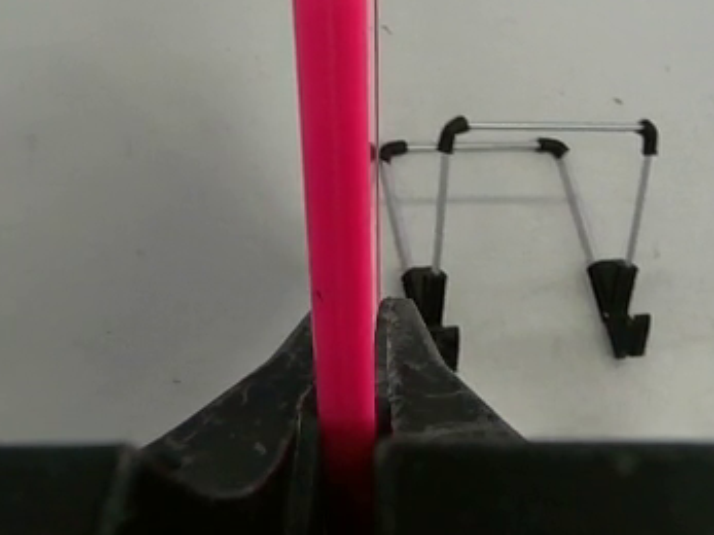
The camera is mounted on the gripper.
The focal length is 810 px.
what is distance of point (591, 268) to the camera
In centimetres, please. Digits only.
58.7
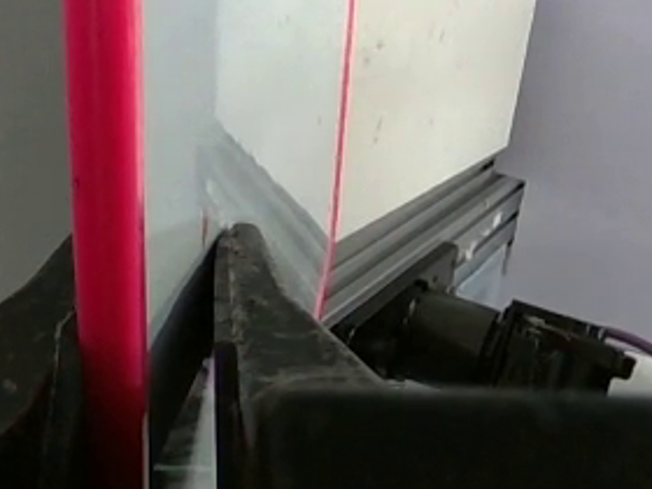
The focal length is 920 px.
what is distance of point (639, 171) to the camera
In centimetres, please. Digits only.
82.3
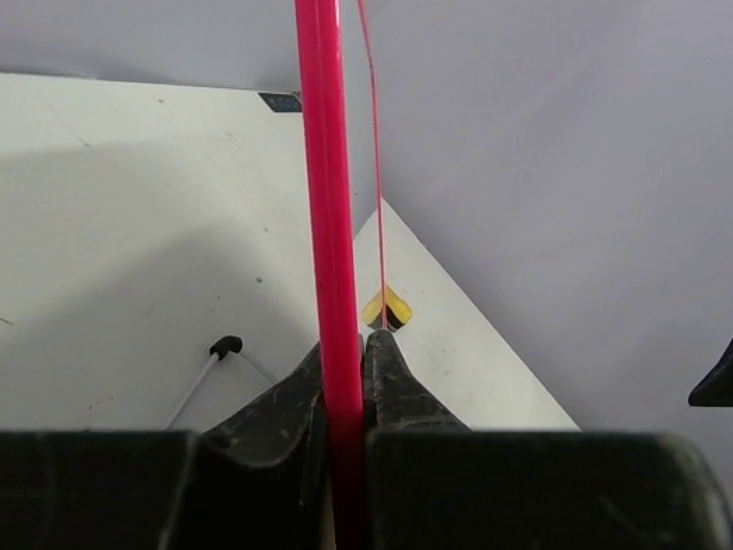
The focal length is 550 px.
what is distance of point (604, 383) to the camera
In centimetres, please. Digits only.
84.5
